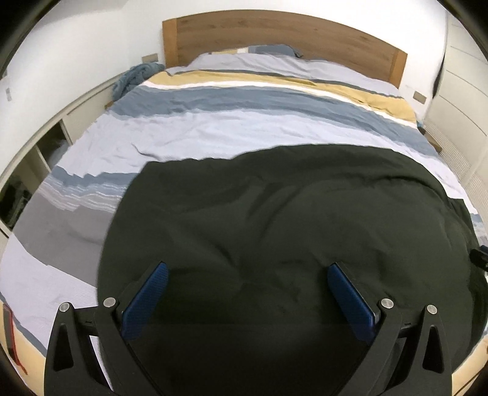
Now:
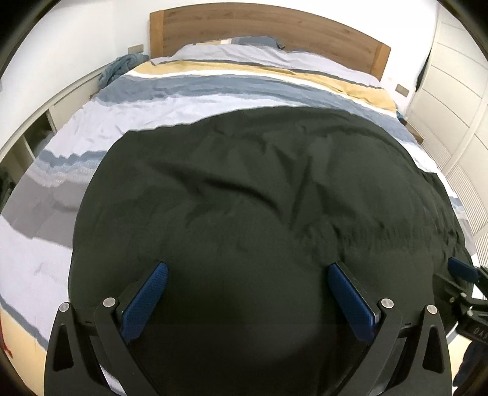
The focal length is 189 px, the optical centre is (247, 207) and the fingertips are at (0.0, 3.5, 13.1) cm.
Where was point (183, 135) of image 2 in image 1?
[215, 173]
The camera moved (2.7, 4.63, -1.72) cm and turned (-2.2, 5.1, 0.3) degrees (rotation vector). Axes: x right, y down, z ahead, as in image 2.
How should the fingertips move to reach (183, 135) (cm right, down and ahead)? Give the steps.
In image 1: (215, 173)
Lens distortion: too large to triangulate
Depth by eye ≈ 18.4 cm
Right of the camera ≈ -6.9 cm
Down from the camera ≈ -7.8 cm
From the fingertips = (right, down, depth) - fingertips = (-6.9, -7.8, 18.4) - (0.0, 3.5, 13.1) = (-6.9, -11.3, 5.3) cm
Between the fingers? no
